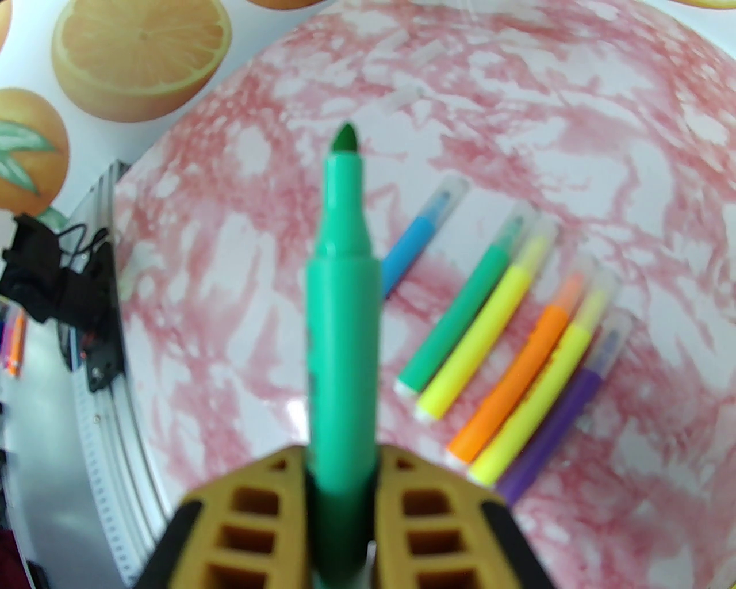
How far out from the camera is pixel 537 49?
0.264 m

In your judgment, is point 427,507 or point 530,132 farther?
point 530,132

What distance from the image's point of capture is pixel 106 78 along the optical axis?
17.48 inches

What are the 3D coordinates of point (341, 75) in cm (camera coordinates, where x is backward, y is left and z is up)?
(-35.6, 0.3, 20.9)

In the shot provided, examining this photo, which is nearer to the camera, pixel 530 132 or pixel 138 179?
pixel 530 132

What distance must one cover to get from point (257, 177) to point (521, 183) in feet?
0.749

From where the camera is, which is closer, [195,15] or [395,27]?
[395,27]

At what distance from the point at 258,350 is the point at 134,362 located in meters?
0.155

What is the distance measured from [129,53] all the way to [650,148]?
0.656 metres

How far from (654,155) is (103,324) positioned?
0.528 metres

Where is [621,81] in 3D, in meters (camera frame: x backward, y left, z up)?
(-0.215, -0.229, 0.162)

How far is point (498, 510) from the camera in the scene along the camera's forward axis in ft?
0.196

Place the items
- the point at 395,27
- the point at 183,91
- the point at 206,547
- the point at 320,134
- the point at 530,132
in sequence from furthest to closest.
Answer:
the point at 183,91
the point at 395,27
the point at 320,134
the point at 530,132
the point at 206,547

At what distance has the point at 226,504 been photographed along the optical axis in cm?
6.3

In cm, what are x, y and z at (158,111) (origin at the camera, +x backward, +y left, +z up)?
(-53.3, 30.8, 27.4)

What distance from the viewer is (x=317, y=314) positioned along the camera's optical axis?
0.074m

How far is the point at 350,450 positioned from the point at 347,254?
0.039m

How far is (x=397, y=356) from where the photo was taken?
0.717 feet

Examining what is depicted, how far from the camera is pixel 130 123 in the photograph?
20.50 inches

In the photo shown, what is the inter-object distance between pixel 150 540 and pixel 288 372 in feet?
0.697

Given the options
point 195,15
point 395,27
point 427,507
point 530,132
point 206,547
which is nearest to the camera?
point 206,547

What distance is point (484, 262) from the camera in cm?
20.4

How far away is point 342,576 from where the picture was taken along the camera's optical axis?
7.3 cm
